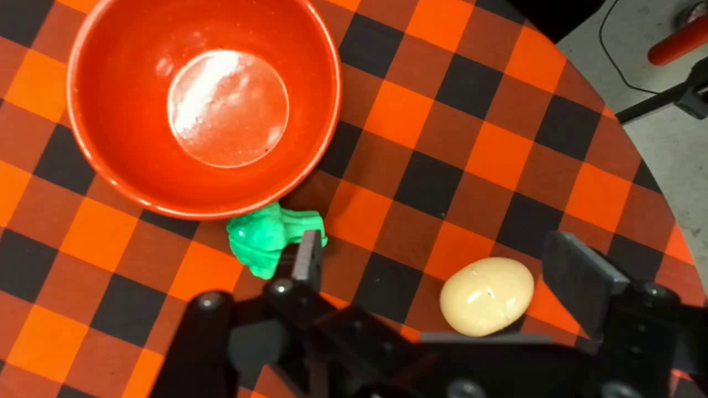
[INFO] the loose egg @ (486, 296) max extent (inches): 2.5
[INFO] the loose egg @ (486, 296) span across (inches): 1.7
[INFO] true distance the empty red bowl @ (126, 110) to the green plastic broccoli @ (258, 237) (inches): 5.0
